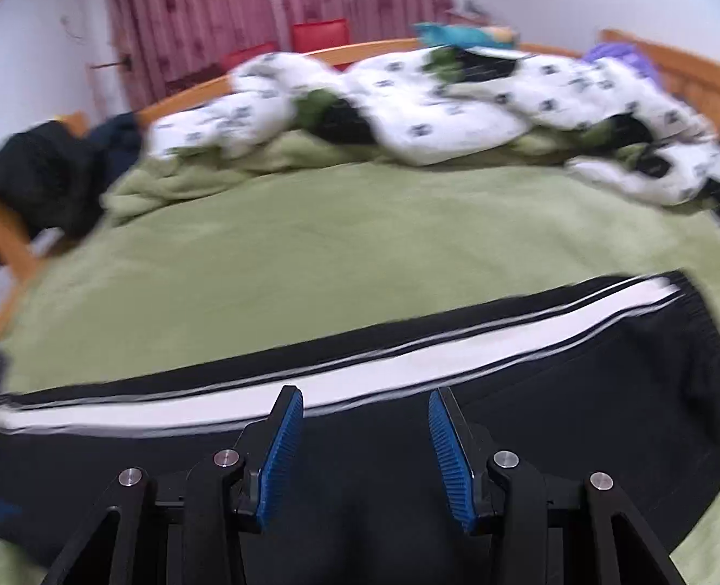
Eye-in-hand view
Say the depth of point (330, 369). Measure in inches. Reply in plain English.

Point (330, 369) sits about 10.5 inches away.

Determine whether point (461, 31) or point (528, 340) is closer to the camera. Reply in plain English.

The nearer one is point (528, 340).

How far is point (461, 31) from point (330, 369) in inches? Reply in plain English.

roughly 37.8 inches

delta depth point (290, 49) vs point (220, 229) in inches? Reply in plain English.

I'd say 47.2 inches.

